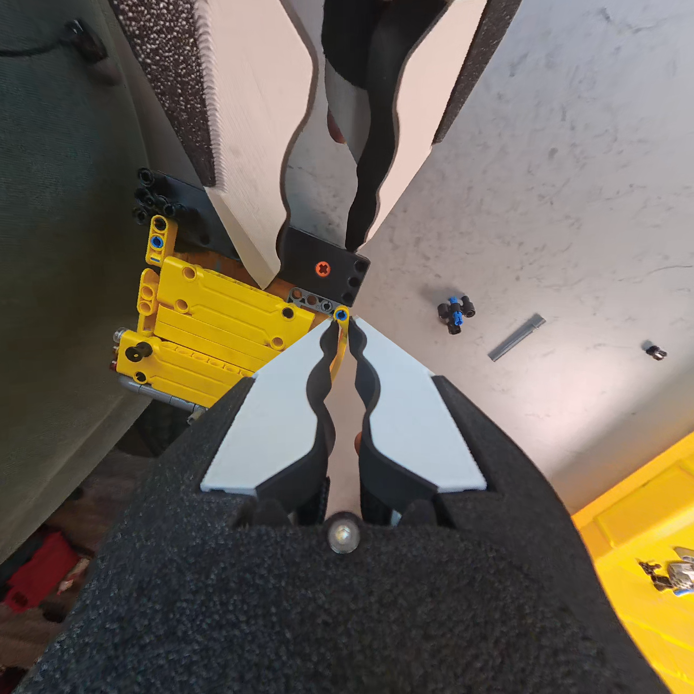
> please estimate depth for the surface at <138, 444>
Approximately 306mm.
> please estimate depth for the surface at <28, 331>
Approximately 139mm.
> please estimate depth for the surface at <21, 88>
Approximately 123mm.
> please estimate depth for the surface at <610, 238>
Approximately 178mm.
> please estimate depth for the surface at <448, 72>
Approximately 87mm.
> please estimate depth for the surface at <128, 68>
Approximately 170mm.
